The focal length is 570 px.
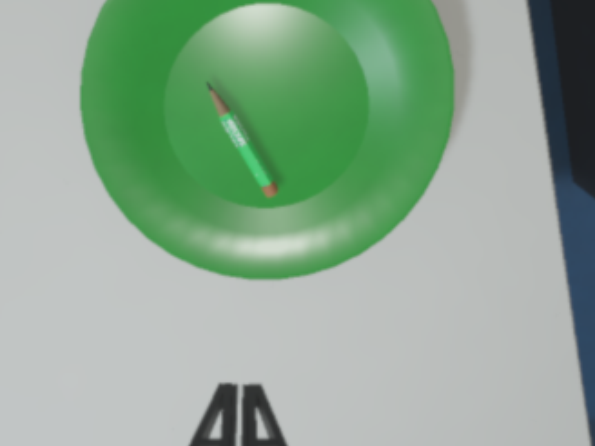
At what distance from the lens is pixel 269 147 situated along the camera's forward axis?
1.324ft

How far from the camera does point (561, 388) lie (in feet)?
1.740

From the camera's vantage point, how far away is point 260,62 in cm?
37.8

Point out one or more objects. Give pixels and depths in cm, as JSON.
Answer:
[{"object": "pencil", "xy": [243, 144], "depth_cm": 39.1}, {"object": "plate", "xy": [292, 80], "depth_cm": 38.5}]

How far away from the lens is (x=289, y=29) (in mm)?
371

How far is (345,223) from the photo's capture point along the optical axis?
42.3 cm

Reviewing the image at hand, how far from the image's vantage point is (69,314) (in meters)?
0.457
